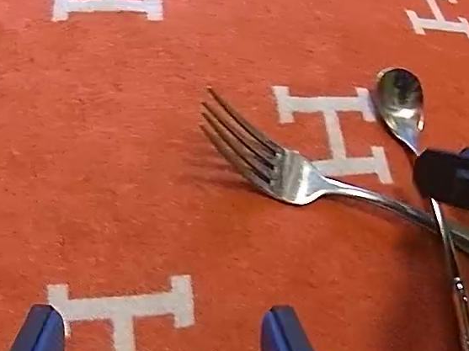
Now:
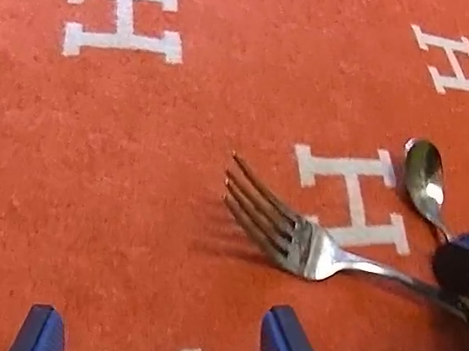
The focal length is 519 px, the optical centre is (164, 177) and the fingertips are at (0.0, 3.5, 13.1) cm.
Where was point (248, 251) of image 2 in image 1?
[231, 179]
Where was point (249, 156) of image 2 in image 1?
[229, 98]
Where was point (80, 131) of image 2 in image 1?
[70, 86]
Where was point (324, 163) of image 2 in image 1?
[302, 101]
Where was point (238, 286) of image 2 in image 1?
[222, 216]
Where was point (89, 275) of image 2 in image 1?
[83, 212]
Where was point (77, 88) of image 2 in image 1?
[66, 49]
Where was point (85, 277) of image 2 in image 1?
[79, 214]
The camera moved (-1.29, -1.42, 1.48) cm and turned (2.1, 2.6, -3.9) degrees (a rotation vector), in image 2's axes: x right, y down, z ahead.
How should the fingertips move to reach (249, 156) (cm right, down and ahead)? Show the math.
Match in image 1: (229, 98)
Lens distortion: small
Corrected for the turn = (229, 98) rotated by (-2.1, -2.6, 3.9) degrees = (209, 121)
Parallax in x = 209 - 249 = -40 px
Pixels from centre = 209 - 164 = 45 px
Depth = (focal length * move right - pixels from centre * move ahead) / parallax = (519 * (-1.29) - 45 * 1.48) / (-40) = (-669.51 - 66.6) / (-40) = -736.11 / (-40) = 18.4 cm
Right of the camera = (x - centre x) * depth / focal length = (249 - 164) * 18.4 / 519 = 3.0 cm
Down from the camera = (y - centre y) * depth / focal length = (156 - 177) * 18.4 / 519 = -0.7 cm
From the fingertips = (right, down, depth) - fingertips = (3.0, -0.7, 18.4) - (0.0, 3.5, 13.1) = (3.0, -4.2, 5.3) cm
Would closing now pinch that exact spot? no
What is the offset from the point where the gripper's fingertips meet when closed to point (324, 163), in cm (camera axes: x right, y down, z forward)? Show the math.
Match in image 1: (302, 101)
Lens distortion: small
Corrected for the turn = (302, 101) rotated by (-2.1, -2.6, 3.9) degrees = (281, 130)
Parallax in x = 281 - 324 = -43 px
Pixels from centre = 281 - 164 = 117 px
Depth = (focal length * move right - pixels from centre * move ahead) / parallax = (519 * (-1.29) - 117 * 1.48) / (-43) = (-669.51 - 173.16) / (-43) = -842.67 / (-43) = 19.6 cm
Right of the camera ≈ 6.2 cm
Down from the camera ≈ -0.5 cm
From the fingertips = (right, down, depth) - fingertips = (6.2, -0.5, 19.6) - (0.0, 3.5, 13.1) = (6.2, -4.0, 6.5) cm
Would closing now pinch that exact spot? no
